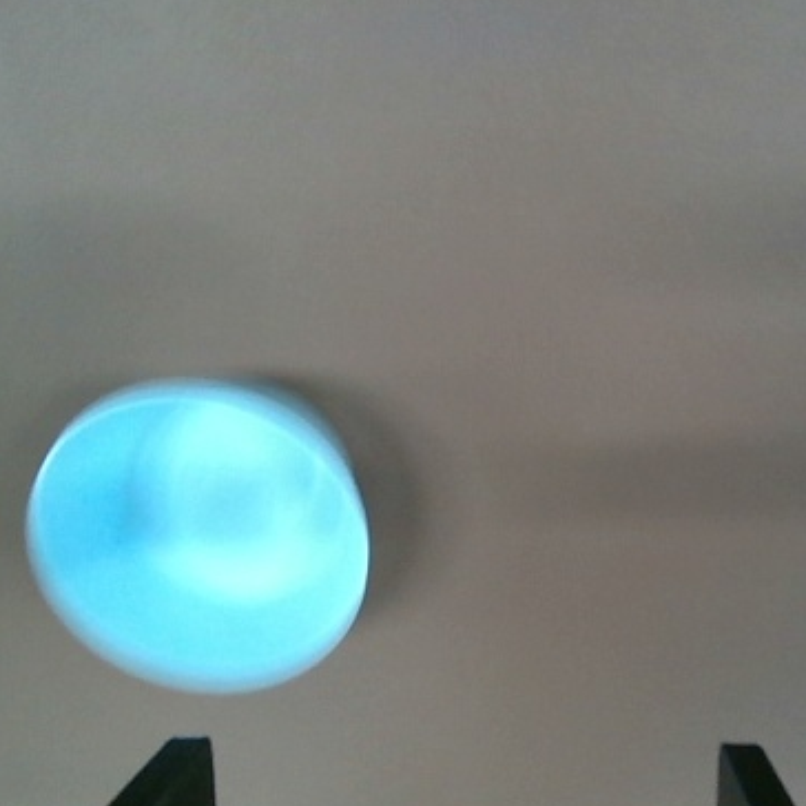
the bowl located at (198, 532) horizontal side vs hand = left
the bowl located at (198, 532) approach depth from the jaw tips (millimeters) = 189
the bowl located at (198, 532) vertical alignment error from the gripper's centerline, hand camera (millimeters; count down as positive) = -5
